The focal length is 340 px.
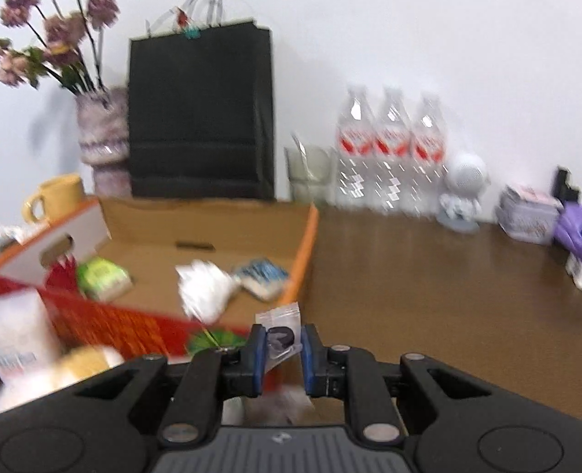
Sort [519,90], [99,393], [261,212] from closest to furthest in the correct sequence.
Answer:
[99,393], [261,212], [519,90]

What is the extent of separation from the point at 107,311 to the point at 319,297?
0.726 ft

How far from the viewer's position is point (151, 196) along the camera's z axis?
597 millimetres

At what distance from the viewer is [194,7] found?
542mm

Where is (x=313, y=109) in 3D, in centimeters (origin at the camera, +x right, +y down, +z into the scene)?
(4.2, -23.4, 59.8)

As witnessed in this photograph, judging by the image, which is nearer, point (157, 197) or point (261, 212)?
point (261, 212)

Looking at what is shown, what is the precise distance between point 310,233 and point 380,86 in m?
0.37

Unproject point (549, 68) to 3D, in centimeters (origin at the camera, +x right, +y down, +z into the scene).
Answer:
(49.3, -32.7, 45.1)

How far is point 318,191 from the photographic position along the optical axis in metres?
0.60

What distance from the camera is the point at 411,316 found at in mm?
337

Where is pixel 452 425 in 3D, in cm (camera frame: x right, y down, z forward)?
(3.2, 3.6, 5.3)

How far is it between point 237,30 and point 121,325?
1.459 feet

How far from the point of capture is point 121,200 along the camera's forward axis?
1.497 feet

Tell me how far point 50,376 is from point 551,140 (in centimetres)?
80.7

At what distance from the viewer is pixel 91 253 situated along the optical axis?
0.44m

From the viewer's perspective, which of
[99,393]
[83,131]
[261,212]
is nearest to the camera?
[99,393]

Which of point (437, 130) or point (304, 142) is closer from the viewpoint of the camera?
point (437, 130)

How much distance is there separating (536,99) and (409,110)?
0.27 meters

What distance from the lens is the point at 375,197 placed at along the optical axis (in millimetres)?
606

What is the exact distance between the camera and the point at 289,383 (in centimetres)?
25.1

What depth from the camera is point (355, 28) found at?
1.700 feet

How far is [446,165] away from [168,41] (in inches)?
20.67

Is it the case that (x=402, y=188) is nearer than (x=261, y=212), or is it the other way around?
(x=261, y=212)
